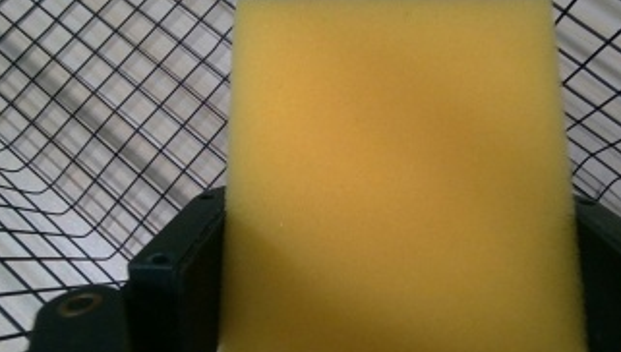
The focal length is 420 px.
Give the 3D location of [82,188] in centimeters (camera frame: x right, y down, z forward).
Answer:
(-9.1, 0.5, 17.6)

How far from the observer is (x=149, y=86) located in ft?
0.59

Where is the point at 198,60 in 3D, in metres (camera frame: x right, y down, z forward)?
(-0.047, -0.048, 0.181)

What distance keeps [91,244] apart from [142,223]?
0.02 m

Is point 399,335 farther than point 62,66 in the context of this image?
No

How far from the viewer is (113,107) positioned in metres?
0.18

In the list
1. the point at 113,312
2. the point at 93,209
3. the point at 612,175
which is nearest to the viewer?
the point at 113,312

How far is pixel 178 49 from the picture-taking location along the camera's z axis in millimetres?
183

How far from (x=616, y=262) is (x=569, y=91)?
0.12 metres

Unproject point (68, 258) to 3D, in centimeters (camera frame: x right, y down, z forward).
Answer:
(-9.3, 3.2, 16.9)

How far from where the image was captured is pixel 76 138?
181 millimetres

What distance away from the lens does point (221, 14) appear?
18.4cm

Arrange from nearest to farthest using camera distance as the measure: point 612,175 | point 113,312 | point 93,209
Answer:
point 113,312
point 612,175
point 93,209

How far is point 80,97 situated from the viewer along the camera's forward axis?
0.18m

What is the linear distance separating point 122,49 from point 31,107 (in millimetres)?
45

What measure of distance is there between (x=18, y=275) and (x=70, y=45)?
0.10 meters

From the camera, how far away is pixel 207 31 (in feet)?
0.60

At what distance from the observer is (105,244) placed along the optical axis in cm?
17.0

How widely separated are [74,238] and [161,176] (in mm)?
41

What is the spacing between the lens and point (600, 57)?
16.0cm

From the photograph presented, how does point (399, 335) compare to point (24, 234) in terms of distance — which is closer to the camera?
point (399, 335)

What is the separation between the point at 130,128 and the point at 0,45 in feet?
0.24

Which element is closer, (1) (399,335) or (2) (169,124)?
(1) (399,335)
